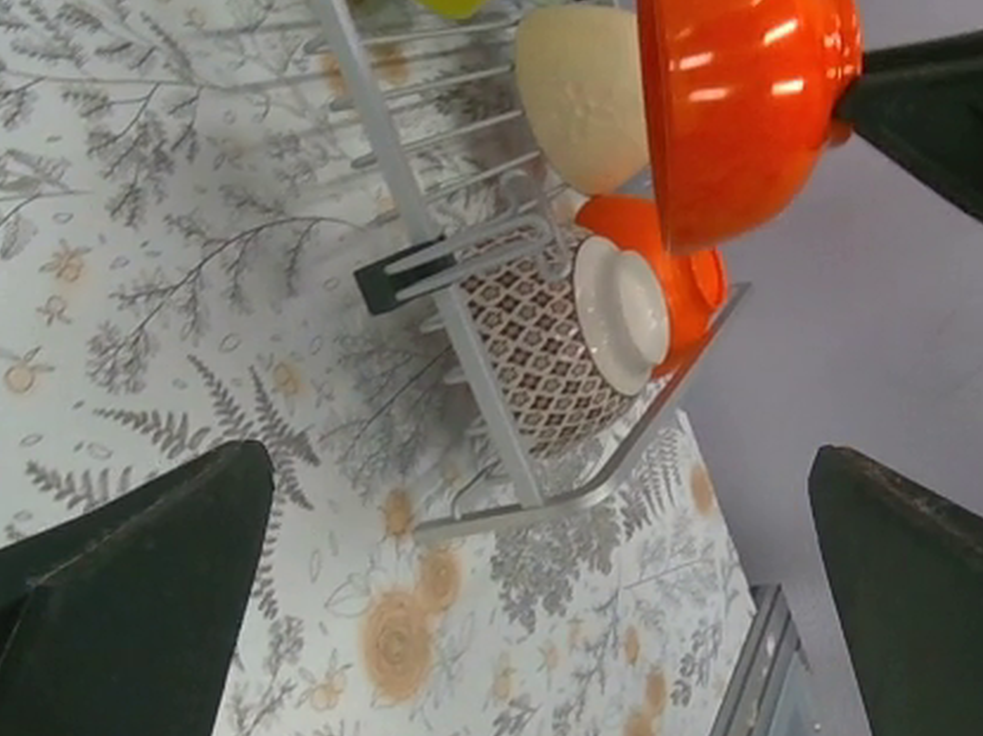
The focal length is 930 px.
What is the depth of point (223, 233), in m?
0.359
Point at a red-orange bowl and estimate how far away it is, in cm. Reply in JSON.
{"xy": [747, 31], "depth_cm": 24.2}
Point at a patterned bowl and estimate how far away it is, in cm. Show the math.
Position in the image: (574, 344)
Edge pixels: (550, 279), (619, 417)
Span in the image = sqrt((619 - 550)^2 + (417 - 279)^2) = 154 px
Real span ≈ 7.0 cm
Depth = focal length * real span / span in the image = 930 * 7.0 / 154 = 42.3 cm
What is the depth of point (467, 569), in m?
0.443
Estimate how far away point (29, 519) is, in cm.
27.0
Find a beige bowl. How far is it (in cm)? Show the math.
Position in the image: (574, 50)
Edge pixels: (572, 4), (590, 193)
Span in the image = sqrt((590 - 572)^2 + (193 - 4)^2) = 190 px
Real span ≈ 10.1 cm
Depth = focal length * real span / span in the image = 930 * 10.1 / 190 = 49.4 cm
